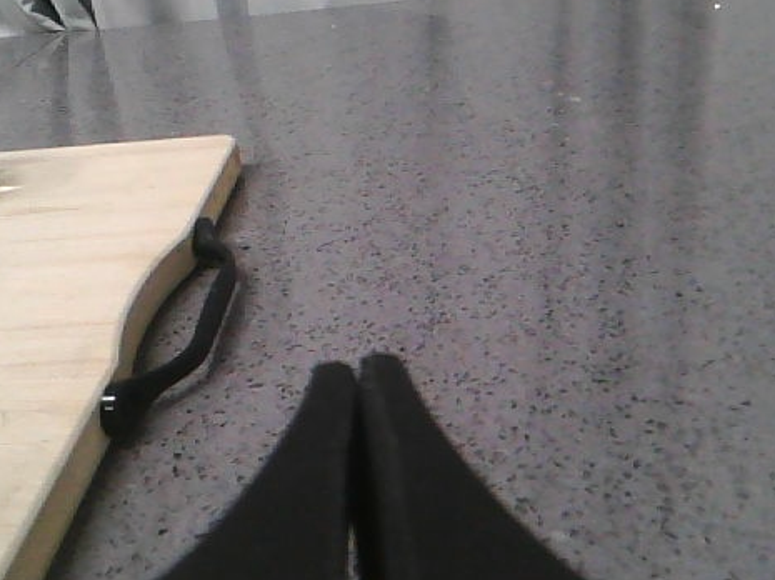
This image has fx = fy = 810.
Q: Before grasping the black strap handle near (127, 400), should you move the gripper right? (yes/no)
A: no
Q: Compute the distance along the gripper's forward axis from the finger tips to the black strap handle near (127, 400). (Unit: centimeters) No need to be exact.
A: 9
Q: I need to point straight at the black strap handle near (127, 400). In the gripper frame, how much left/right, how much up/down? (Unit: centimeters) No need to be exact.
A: left by 6 and down by 6
